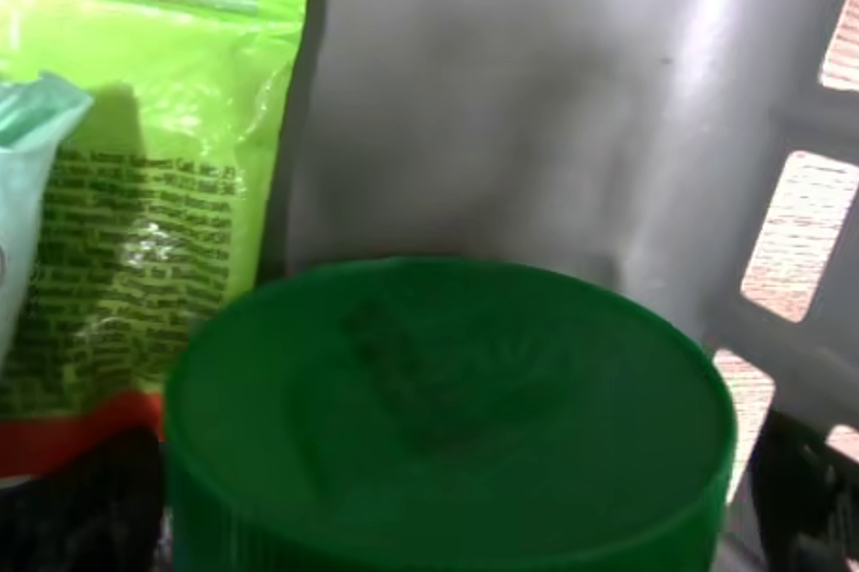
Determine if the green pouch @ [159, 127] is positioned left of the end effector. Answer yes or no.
yes
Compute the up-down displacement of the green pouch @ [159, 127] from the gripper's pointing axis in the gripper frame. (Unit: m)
Moving 0.050 meters up aligns it.
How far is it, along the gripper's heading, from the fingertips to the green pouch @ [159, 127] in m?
Estimated 0.010 meters.
